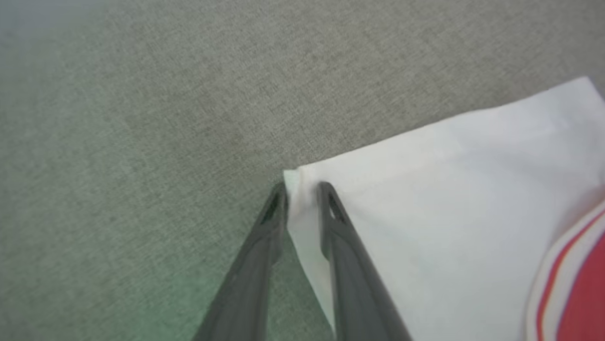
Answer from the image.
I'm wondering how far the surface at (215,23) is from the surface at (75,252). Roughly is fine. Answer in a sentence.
The actual distance between the surface at (75,252) and the surface at (215,23) is close to 11cm.
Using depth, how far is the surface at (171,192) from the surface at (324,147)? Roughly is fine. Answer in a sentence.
The real-world distance between the surface at (171,192) and the surface at (324,147) is approximately 6cm.
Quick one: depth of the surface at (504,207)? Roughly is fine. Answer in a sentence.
The camera is separated from the surface at (504,207) by 10cm.
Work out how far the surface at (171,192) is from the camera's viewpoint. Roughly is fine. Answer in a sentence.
The range from the camera to the surface at (171,192) is 9cm.
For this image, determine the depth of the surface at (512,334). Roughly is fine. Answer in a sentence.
In camera coordinates, the surface at (512,334) has a depth of 9cm.
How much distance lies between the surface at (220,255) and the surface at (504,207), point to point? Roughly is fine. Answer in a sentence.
The surface at (504,207) lies at a distance from the surface at (220,255) of about 12cm.
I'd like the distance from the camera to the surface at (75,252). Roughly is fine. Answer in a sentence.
The surface at (75,252) appears at a camera distance of 9cm.
